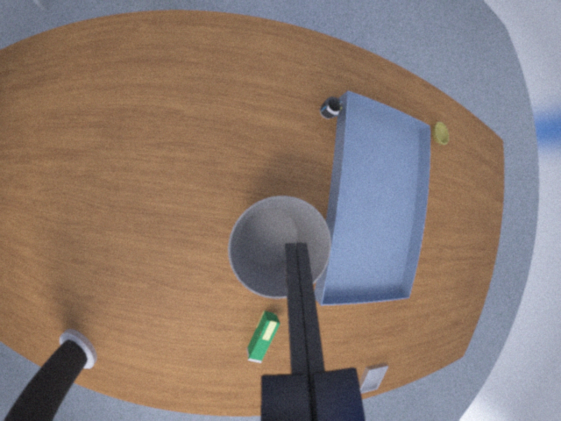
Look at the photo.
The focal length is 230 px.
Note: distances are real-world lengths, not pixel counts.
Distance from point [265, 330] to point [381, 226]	273 millimeters
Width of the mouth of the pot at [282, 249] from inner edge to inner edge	120 millimeters
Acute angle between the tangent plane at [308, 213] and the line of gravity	11 deg
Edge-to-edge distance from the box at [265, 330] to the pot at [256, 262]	74 millimeters
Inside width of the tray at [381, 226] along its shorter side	198 millimeters
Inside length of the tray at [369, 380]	74 millimeters
